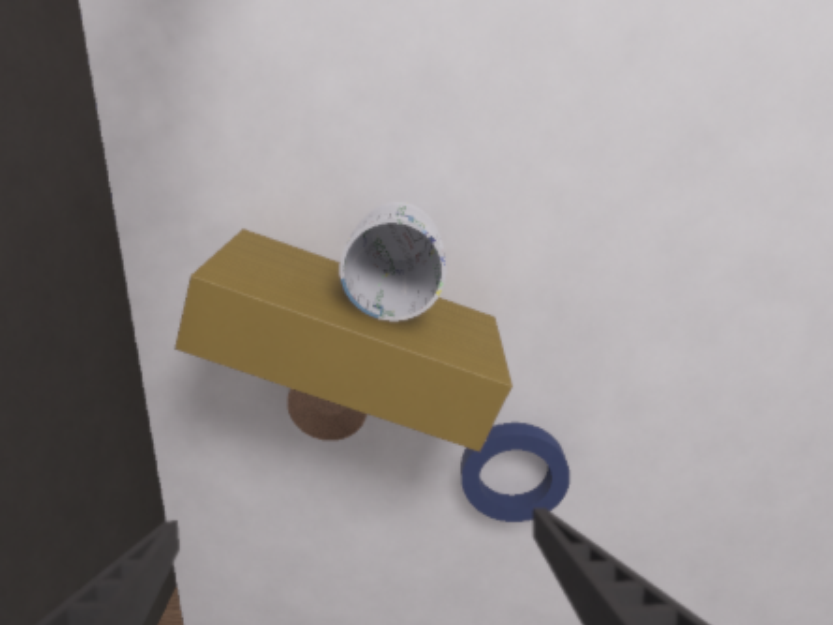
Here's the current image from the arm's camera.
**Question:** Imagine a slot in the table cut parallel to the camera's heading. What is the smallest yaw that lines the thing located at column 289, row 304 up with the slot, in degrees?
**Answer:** 73

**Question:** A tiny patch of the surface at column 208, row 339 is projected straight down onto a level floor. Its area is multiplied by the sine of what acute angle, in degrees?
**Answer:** 90

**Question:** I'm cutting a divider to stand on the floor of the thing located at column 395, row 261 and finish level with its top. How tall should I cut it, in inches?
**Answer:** 4.4

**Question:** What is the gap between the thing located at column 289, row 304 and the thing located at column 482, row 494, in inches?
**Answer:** 2.8

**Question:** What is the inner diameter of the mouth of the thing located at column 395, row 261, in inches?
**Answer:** 3.0

